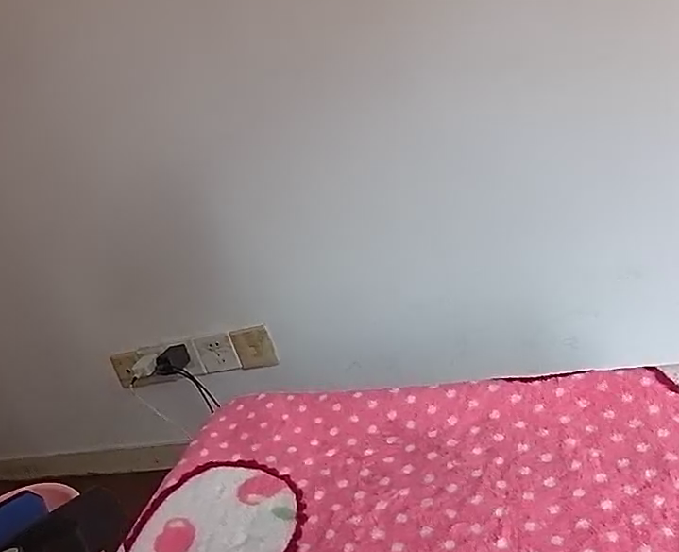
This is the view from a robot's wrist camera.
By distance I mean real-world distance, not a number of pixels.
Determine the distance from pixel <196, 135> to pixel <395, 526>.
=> 89.1cm.
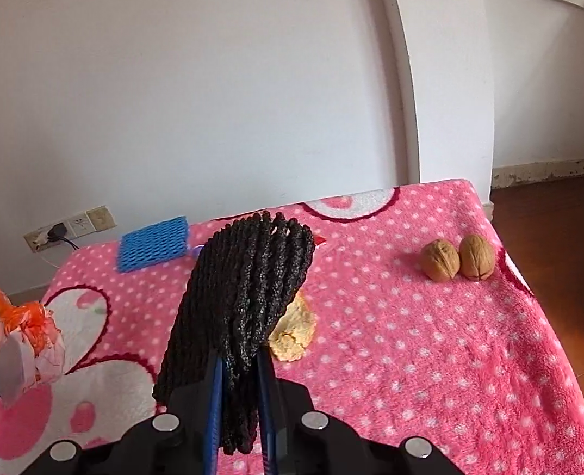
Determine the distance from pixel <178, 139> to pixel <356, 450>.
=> 97.2cm.
